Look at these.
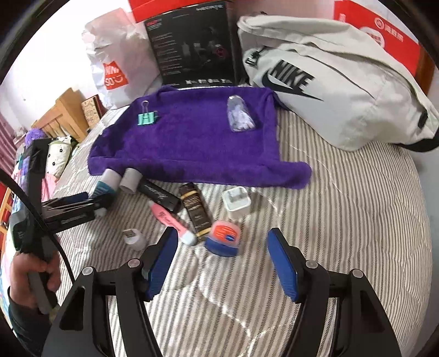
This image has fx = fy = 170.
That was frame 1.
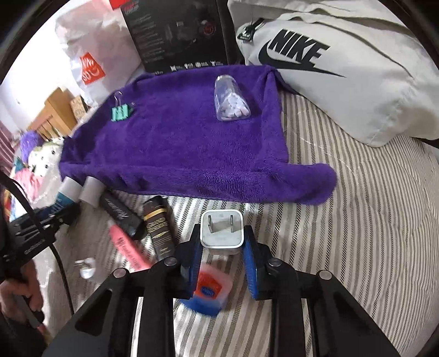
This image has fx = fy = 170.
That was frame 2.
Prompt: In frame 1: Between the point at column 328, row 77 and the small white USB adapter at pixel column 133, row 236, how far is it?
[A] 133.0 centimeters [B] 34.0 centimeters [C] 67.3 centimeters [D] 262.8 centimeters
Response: [B] 34.0 centimeters

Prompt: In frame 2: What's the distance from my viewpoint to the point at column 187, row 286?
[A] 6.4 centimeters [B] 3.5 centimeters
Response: [A] 6.4 centimeters

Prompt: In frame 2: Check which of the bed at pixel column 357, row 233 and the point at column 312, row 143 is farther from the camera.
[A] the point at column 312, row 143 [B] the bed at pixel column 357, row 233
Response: [A] the point at column 312, row 143

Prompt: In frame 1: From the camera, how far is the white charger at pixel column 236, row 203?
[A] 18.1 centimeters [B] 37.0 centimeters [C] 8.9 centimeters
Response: [A] 18.1 centimeters

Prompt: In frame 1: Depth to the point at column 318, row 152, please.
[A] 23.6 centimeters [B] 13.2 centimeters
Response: [A] 23.6 centimeters

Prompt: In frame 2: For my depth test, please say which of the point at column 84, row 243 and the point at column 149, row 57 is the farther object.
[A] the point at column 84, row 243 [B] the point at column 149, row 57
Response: [B] the point at column 149, row 57

